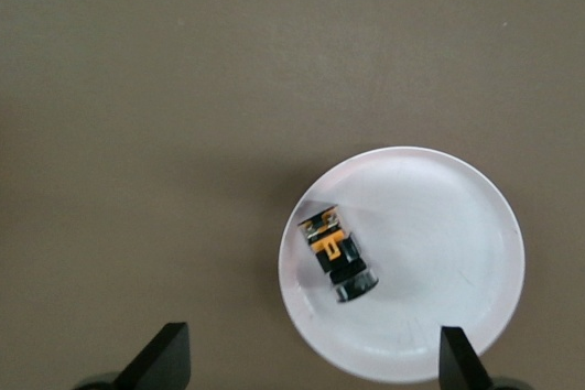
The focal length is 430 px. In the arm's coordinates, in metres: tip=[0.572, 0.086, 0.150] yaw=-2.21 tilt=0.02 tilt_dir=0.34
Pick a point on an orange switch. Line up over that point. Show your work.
Orange switch: at (340, 253)
Spot straight below the gripper: (333, 241)
Error right in the image ≈ 0.005 m
Error up in the image ≈ -0.010 m
Image right, in the arm's axes = (cos(yaw), sin(yaw)) = (cos(-2.21), sin(-2.21)) = (-0.597, -0.803)
Image up, in the arm's axes = (-sin(yaw), cos(yaw)) = (0.803, -0.597)
Move = error right × image right + error up × image up = 0.005 × (-0.597, -0.803) + (-0.010) × (0.803, -0.597) = (-0.011, 0.002) m
New position = tip + move = (0.572, 0.086) + (-0.011, 0.002) = (0.561, 0.088) m
Length of the move = √((-0.011)² + 0.002²) = 0.011 m
Lined up already (within 0.02 m)? 0.011 < 0.02, so yes
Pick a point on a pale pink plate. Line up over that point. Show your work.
Pale pink plate: at (443, 258)
Spot straight below the gripper: (333, 241)
Error right in the image ≈ 0.083 m
Error up in the image ≈ -0.017 m
Image right, in the arm's axes = (cos(yaw), sin(yaw)) = (cos(-2.21), sin(-2.21)) = (-0.597, -0.803)
Image up, in the arm's axes = (-sin(yaw), cos(yaw)) = (0.803, -0.597)
Move = error right × image right + error up × image up = 0.083 × (-0.597, -0.803) + (-0.017) × (0.803, -0.597) = (-0.063, -0.057) m
New position = tip + move = (0.572, 0.086) + (-0.063, -0.057) = (0.509, 0.029) m
Length of the move = √((-0.063)² + (-0.057)²) = 0.085 m
Lined up already (within 0.02 m)? 0.085 ≥ 0.02, so no
